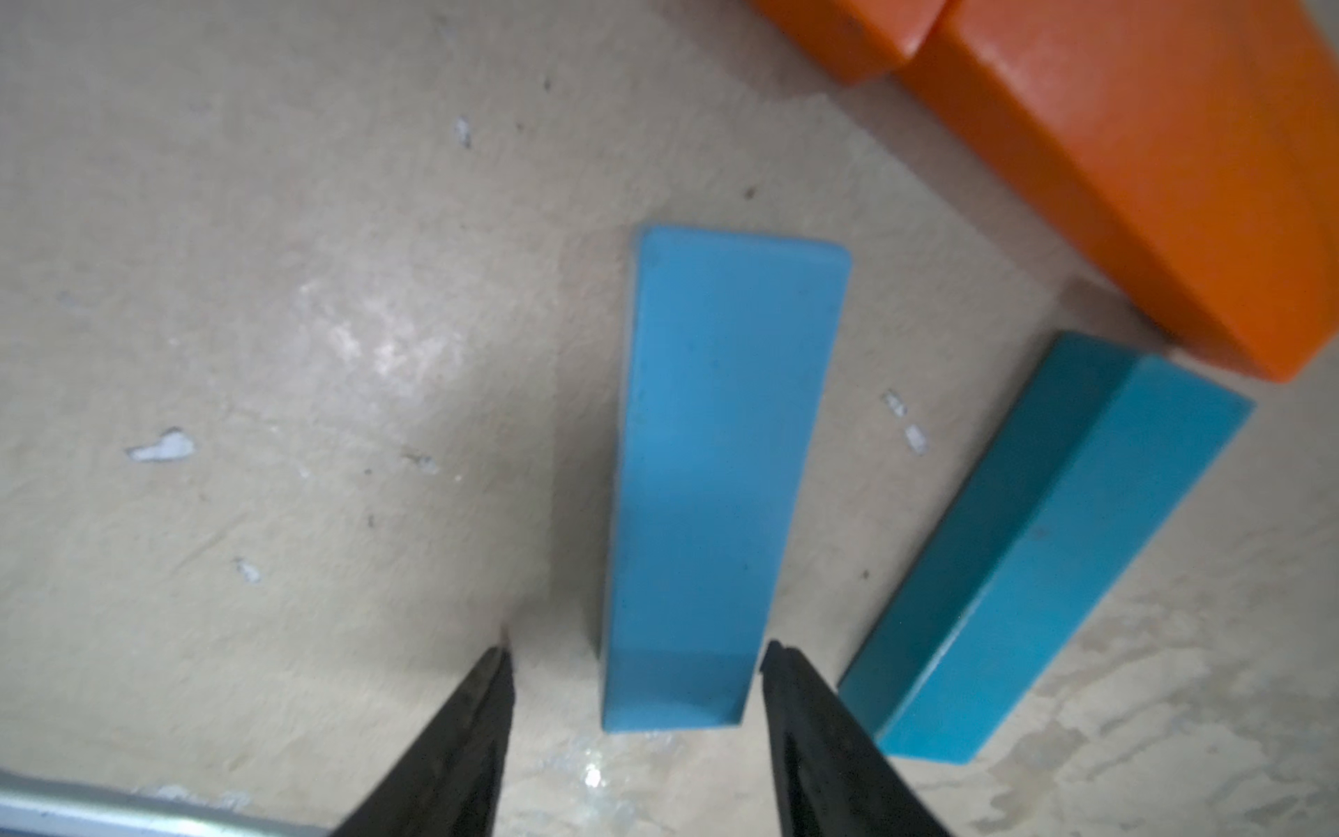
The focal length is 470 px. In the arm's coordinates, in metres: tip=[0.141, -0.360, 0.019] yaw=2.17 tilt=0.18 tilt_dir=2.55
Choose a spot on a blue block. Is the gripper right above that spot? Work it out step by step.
Blue block: pixel (1118, 428)
Going straight down, the gripper lands at: (649, 657)
Error right in the picture ≈ 0.074 m
Error up in the picture ≈ 0.051 m
Picture right, in the arm's axes = (cos(yaw), sin(yaw)) = (cos(2.17), sin(2.17)) = (-0.564, 0.826)
Picture up, in the arm's axes = (-sin(yaw), cos(yaw)) = (-0.826, -0.564)
Move = error right · picture right + error up · picture up = 0.074 · (-0.564, 0.826) + 0.051 · (-0.826, -0.564) = (-0.084, 0.032) m
Target = tip + move = (0.141, -0.360) + (-0.084, 0.032) = (0.057, -0.328) m
Distance to move = √((-0.084)² + 0.032²) = 0.090 m
Lined up (within 0.02 m)? 0.090 ≥ 0.02, so no
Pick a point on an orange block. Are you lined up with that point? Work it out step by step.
Orange block: pixel (1155, 114)
Going straight down, the gripper lands at: (649, 657)
Error right in the picture ≈ 0.063 m
Error up in the picture ≈ 0.092 m
Picture right, in the arm's axes = (cos(yaw), sin(yaw)) = (cos(2.17), sin(2.17)) = (-0.564, 0.826)
Picture up, in the arm's axes = (-sin(yaw), cos(yaw)) = (-0.826, -0.564)
Move = error right · picture right + error up · picture up = 0.063 · (-0.564, 0.826) + 0.092 · (-0.826, -0.564) = (-0.112, 0.000) m
Target = tip + move = (0.141, -0.360) + (-0.112, 0.000) = (0.029, -0.360) m
Distance to move = √((-0.112)² + 0.000²) = 0.112 m
Lined up (within 0.02 m)? 0.112 ≥ 0.02, so no
